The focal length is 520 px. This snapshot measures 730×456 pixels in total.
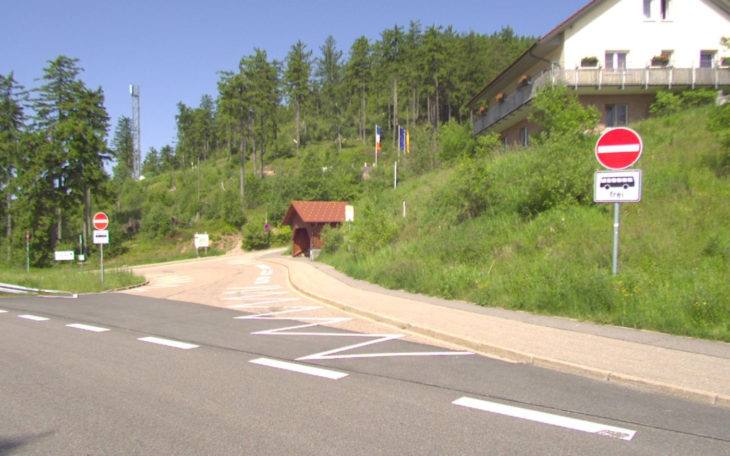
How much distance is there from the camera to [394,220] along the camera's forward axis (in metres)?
26.8

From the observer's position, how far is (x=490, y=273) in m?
13.0

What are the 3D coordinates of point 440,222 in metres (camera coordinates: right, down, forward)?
(3.03, -0.22, 21.52)

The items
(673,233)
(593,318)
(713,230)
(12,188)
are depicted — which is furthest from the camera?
(12,188)

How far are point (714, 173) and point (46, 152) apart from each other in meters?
51.0

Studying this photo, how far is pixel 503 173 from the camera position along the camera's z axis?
2216 centimetres

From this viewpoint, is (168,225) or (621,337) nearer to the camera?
(621,337)

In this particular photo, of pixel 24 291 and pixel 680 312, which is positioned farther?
pixel 24 291

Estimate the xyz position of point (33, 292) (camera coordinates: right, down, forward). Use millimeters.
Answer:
(-12980, 2465, 19354)

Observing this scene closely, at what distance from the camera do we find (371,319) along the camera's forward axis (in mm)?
10519

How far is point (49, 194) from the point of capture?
4848 centimetres

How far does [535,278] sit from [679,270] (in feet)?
8.17

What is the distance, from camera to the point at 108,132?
205 feet

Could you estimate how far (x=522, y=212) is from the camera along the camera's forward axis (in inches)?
674

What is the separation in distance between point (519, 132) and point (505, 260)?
22.1m

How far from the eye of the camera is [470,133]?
138 ft

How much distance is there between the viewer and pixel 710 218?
12194mm

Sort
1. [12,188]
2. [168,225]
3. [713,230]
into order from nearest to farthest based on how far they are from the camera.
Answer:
1. [713,230]
2. [12,188]
3. [168,225]

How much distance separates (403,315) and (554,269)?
357cm

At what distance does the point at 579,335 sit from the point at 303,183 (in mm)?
54239

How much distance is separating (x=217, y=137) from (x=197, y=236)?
15727 mm

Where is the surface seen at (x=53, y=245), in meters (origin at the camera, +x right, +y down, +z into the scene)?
(-30.65, 1.65, 48.85)

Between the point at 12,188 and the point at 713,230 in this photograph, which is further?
the point at 12,188
